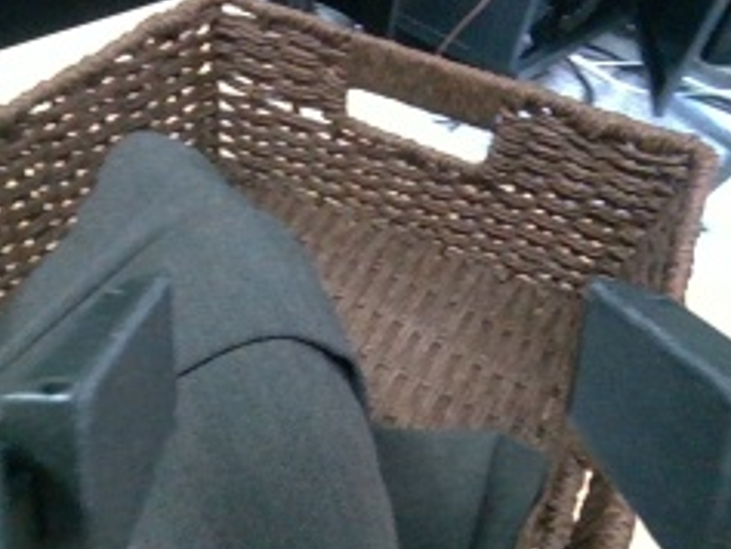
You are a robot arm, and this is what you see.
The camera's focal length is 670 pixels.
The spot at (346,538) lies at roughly 12.6 centimetres from the camera.
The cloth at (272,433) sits 13.3 centimetres from the camera.
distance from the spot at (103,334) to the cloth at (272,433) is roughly 6.2 centimetres
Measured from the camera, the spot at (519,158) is 34.6 centimetres away.
